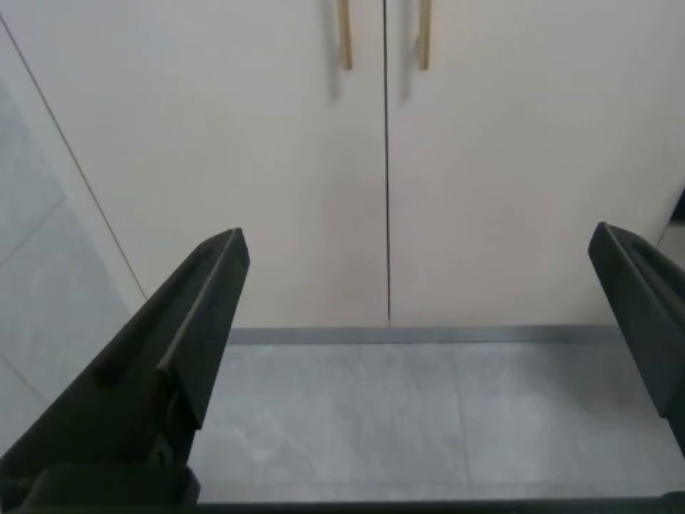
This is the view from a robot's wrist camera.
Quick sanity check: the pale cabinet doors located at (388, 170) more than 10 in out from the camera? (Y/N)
Y
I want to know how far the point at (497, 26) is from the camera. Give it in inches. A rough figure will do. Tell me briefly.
From where the picture was taken, the point at (497, 26) is about 19 in away.
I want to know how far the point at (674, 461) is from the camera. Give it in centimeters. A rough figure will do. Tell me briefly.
The point at (674, 461) has a depth from the camera of 71 cm.
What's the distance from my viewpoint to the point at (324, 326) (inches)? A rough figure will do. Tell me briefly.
From where the picture was taken, the point at (324, 326) is about 33 in away.
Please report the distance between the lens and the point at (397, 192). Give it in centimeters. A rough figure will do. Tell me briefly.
The camera is separated from the point at (397, 192) by 64 cm.
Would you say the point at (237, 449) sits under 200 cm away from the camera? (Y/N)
Y
